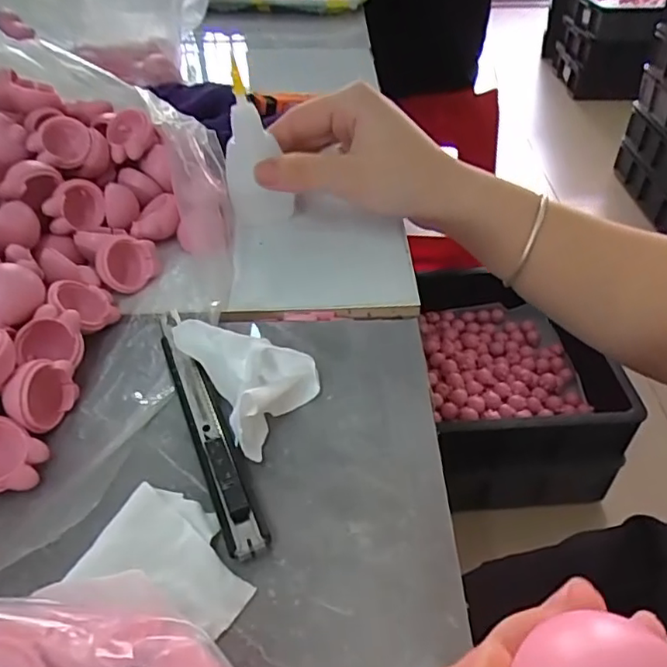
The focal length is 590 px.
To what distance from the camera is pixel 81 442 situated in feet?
0.794

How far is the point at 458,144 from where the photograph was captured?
4.261ft

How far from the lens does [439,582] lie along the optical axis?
0.201 m

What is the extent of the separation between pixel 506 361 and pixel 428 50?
23.51 inches

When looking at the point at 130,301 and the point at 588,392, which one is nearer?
the point at 130,301

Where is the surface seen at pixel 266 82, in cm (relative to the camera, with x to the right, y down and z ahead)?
(-7.5, -27.9, 65.6)

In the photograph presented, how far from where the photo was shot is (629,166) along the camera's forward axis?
1.954 m

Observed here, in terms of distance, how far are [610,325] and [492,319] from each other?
0.900m

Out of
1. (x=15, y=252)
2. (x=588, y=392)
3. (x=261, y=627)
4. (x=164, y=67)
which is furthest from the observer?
(x=588, y=392)

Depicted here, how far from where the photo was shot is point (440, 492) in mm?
225

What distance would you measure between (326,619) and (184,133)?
11.09 inches

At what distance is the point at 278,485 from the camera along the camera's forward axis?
0.227 m

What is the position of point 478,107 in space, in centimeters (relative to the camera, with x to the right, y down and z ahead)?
(30.4, -47.5, 123.9)

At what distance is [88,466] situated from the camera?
23.3cm

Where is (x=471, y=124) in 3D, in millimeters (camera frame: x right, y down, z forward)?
(294, -447, 1259)

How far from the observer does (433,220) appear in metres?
0.334

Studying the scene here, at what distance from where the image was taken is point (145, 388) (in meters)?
0.263

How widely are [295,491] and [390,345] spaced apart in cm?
9.3

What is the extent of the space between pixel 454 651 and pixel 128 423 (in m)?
0.153

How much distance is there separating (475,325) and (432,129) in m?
0.412

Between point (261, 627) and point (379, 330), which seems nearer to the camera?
point (261, 627)

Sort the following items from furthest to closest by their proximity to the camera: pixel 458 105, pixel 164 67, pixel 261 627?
pixel 458 105 > pixel 164 67 > pixel 261 627
